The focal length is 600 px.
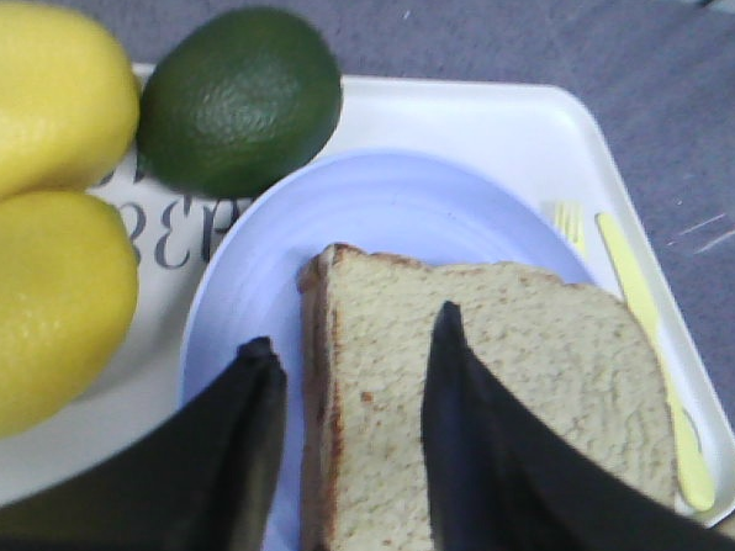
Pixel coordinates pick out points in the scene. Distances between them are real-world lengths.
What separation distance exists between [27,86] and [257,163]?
7.8 centimetres

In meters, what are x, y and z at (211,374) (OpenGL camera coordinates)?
(-0.056, -0.035, -0.218)

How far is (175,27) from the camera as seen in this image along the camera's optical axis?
0.280 metres

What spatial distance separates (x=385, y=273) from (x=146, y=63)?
0.475 ft

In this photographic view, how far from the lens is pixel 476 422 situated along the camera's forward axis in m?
0.096

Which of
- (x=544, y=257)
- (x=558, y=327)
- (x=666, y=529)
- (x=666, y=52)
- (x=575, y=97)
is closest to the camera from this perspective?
(x=666, y=529)

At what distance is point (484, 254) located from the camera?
323 millimetres

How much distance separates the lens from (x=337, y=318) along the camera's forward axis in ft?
0.720

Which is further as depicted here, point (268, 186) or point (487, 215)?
point (487, 215)

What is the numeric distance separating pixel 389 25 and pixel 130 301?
25.1 cm

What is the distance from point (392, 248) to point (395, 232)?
0.010 metres

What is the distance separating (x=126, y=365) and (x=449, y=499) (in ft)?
0.511

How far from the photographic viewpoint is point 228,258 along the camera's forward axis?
232mm

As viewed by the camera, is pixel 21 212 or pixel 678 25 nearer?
pixel 21 212

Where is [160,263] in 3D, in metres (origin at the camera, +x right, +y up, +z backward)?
(-0.082, 0.005, -0.241)

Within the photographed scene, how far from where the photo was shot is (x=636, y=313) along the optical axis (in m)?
0.370

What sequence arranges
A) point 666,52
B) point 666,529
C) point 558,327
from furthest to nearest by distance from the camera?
point 666,52, point 558,327, point 666,529

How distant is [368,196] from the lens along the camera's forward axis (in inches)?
11.52

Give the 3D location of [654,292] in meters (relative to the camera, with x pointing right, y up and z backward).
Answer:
(0.177, -0.010, -0.377)

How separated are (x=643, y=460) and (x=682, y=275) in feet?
0.745

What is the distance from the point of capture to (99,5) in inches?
10.43

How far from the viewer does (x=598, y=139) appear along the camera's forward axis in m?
0.402

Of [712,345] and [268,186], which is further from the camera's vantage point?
[712,345]
